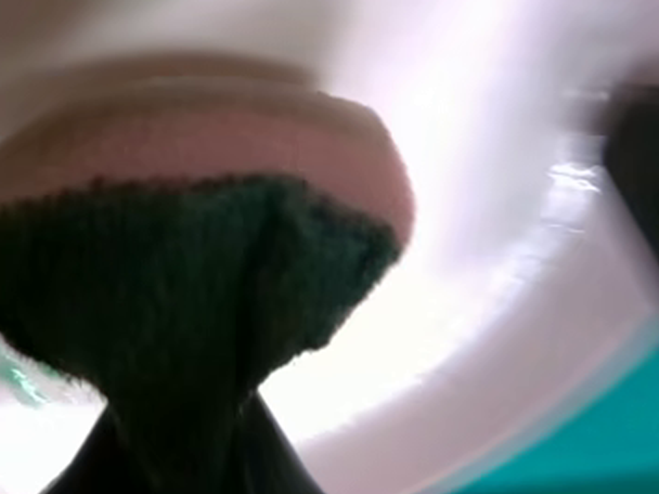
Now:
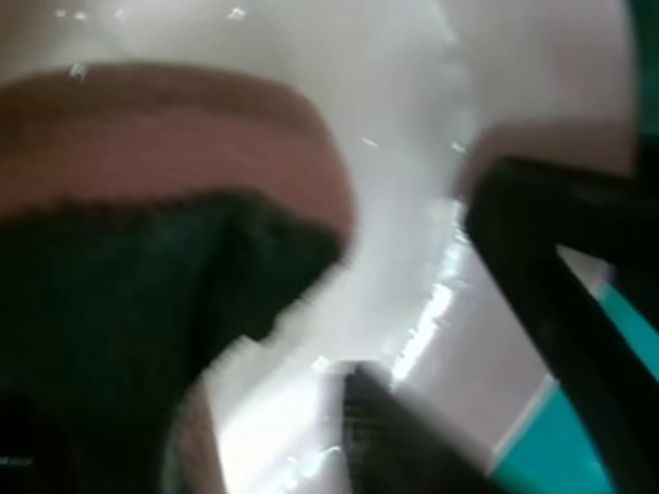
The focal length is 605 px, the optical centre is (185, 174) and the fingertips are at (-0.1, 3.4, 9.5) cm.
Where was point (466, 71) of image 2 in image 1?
[634, 2]
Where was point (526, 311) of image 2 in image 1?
[656, 240]
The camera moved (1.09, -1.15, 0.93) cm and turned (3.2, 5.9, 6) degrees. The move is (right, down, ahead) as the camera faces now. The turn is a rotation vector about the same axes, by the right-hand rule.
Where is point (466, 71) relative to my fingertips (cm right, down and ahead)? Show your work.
In image 1: (634, 2)
Lens distortion: small
With the camera's turn undone = (634, 2) rotated by (-3.2, -5.9, -6) degrees = (522, 9)
Parallax in y = 9 - 71 = -62 px
Pixels from centre = 9 - 174 = -165 px
Depth = (focal length × move down - pixels from centre × move ahead) / parallax = (605 × (-1.15) - (-165) × 0.93) / (-62) = (-695.75 - (-153.45)) / (-62) = -542.3 / (-62) = 8.7 cm
Right of the camera = (x - centre x) × depth / focal length = (466 - 185) × 8.7 / 605 = 4.0 cm
Down from the camera = (y - centre y) × depth / focal length = (71 - 174) × 8.7 / 605 = -1.5 cm
From the fingertips = (right, down, depth) - fingertips = (4.0, -1.5, 8.7) - (-0.1, 3.4, 9.5) = (4.1, -4.9, -0.8) cm
Between the fingers? no
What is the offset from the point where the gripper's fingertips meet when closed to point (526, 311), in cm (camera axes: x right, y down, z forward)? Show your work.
In image 1: (656, 240)
Lens distortion: small
With the camera's turn undone = (656, 240) rotated by (-3.2, -5.9, -6) degrees = (571, 225)
Parallax in y = 225 - 311 = -86 px
Pixels from centre = 225 - 174 = 51 px
Depth = (focal length × move down - pixels from centre × move ahead) / parallax = (605 × (-1.15) - 51 × 0.93) / (-86) = (-695.75 - 47.43) / (-86) = -743.18 / (-86) = 8.6 cm
Right of the camera = (x - centre x) × depth / focal length = (526 - 185) × 8.6 / 605 = 4.8 cm
Down from the camera = (y - centre y) × depth / focal length = (311 - 174) × 8.6 / 605 = 1.9 cm
From the fingertips = (right, down, depth) - fingertips = (4.8, 1.9, 8.6) - (-0.1, 3.4, 9.5) = (4.9, -1.5, -0.9) cm
Between the fingers? maybe
